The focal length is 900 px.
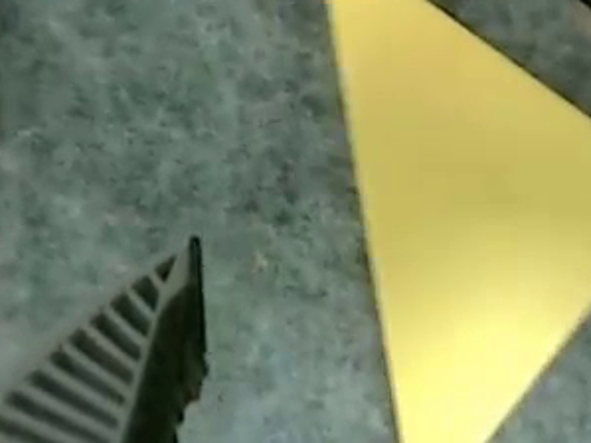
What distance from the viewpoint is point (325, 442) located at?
0.496 ft

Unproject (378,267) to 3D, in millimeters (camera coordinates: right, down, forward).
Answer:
(13, 7, 141)

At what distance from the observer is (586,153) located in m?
0.135

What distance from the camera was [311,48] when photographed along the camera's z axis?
137 mm

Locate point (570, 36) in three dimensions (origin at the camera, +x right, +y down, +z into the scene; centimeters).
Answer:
(4.2, -2.8, 13.6)

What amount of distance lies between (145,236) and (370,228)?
0.116 feet

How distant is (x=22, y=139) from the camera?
0.459ft

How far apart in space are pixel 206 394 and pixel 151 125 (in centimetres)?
4.5

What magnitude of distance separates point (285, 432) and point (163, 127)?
5.3 centimetres

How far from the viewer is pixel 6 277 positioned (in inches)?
5.76

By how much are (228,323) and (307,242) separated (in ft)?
0.060

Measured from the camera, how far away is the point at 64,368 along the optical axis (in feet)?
0.331

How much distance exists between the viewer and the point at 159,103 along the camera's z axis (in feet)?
0.451

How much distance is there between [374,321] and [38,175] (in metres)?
0.058

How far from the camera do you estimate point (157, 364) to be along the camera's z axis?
105 millimetres

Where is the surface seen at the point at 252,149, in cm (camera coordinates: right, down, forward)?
(-0.7, -1.1, 13.9)

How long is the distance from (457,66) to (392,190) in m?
0.021

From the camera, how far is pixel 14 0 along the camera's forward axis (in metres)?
0.136
